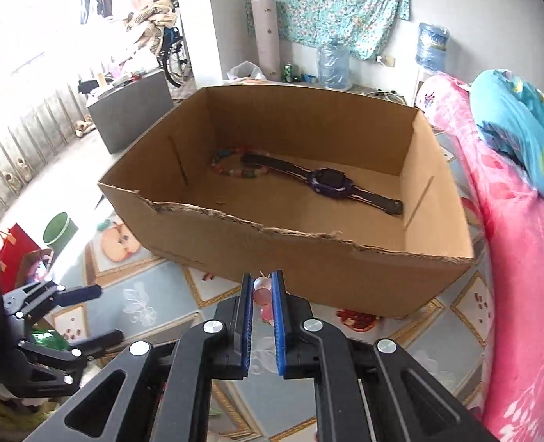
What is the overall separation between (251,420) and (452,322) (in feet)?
0.697

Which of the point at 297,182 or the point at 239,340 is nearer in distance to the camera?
the point at 239,340

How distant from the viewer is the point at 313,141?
1.061ft

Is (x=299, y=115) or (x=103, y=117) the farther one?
(x=103, y=117)

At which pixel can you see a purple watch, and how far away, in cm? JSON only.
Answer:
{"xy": [328, 183], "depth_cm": 29.2}

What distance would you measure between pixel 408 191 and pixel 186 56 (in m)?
2.271

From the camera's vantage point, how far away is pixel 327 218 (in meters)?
0.277

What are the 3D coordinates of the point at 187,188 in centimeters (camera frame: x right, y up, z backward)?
(-11.6, 4.6, -31.7)

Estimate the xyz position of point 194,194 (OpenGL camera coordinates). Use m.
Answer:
(-0.105, 0.036, -0.314)

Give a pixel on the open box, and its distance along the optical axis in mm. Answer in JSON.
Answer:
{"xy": [302, 261], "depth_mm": 155}

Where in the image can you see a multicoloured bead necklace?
(230,165)

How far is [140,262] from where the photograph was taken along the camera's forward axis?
9.98 inches

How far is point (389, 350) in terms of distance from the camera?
0.207ft

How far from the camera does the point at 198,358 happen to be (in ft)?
0.202

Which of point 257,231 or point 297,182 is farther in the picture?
point 297,182

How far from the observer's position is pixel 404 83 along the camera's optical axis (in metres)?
1.607

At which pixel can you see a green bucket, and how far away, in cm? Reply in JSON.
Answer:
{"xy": [58, 229], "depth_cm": 64.9}

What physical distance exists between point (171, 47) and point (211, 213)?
222.0 centimetres

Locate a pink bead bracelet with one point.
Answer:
[263, 296]

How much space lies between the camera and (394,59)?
1489 mm

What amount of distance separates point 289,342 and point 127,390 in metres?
0.055

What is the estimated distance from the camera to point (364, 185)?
0.309 meters
